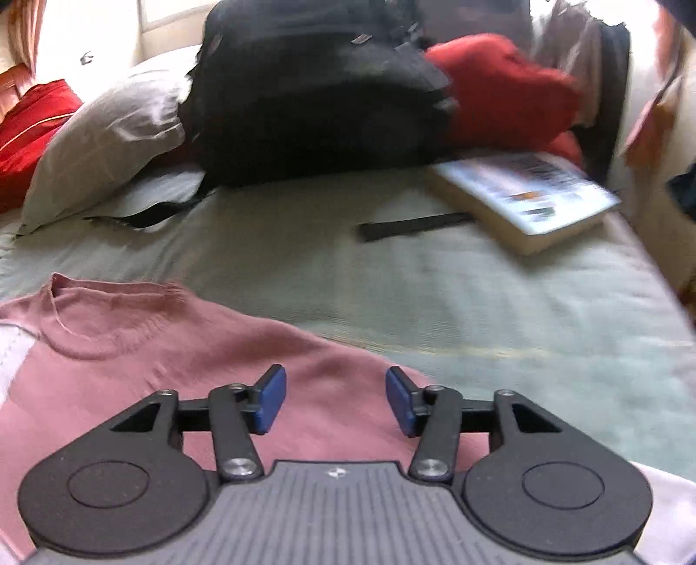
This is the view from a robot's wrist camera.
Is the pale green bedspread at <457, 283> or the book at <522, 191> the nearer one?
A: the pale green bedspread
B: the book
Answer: A: the pale green bedspread
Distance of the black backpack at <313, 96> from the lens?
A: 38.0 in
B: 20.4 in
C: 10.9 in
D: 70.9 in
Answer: C: 10.9 in
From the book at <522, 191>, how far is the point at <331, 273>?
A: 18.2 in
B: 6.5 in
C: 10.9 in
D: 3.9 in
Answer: C: 10.9 in
